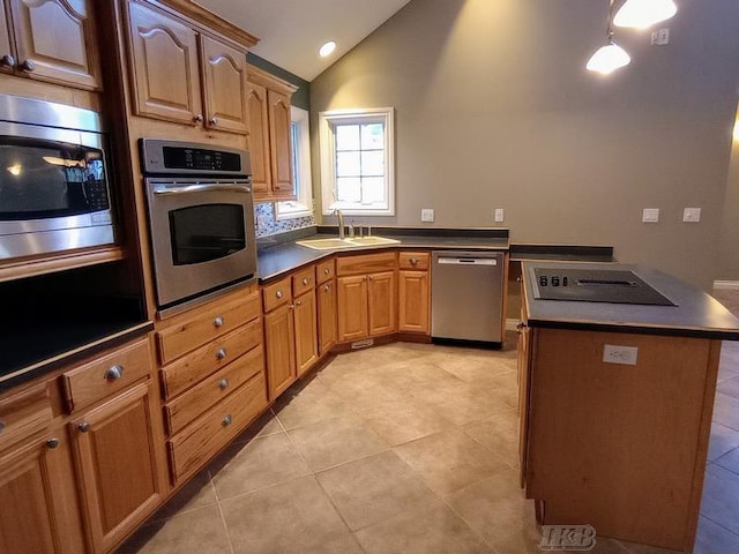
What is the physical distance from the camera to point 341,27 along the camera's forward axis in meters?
3.71

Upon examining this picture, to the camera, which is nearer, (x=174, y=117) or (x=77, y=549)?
(x=77, y=549)

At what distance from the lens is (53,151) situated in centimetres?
144

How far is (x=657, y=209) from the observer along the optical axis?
3.79 meters

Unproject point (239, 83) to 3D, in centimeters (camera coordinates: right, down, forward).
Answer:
(-68, -101, 237)

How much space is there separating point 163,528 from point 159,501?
0.12m

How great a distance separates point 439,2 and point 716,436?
3812 mm

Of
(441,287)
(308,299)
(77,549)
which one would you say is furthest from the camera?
(441,287)

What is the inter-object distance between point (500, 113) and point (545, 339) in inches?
112

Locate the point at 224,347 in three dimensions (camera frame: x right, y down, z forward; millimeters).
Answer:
(-720, 353, 2246)

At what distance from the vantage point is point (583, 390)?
5.68 feet

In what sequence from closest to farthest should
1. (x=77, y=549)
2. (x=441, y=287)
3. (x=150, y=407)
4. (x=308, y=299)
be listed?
1. (x=77, y=549)
2. (x=150, y=407)
3. (x=308, y=299)
4. (x=441, y=287)

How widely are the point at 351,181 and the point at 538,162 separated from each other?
1749mm

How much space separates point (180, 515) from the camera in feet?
6.46

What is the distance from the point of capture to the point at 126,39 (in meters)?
1.65

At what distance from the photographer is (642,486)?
174 centimetres

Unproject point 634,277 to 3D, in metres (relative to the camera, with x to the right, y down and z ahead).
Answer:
(1.35, 0.00, 2.30)

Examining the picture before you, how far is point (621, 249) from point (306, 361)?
2854mm

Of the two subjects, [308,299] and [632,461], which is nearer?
[632,461]

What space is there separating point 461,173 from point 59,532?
3715mm

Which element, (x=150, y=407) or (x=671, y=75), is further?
(x=671, y=75)

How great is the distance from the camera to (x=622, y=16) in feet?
5.88

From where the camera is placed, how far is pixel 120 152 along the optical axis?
168 cm
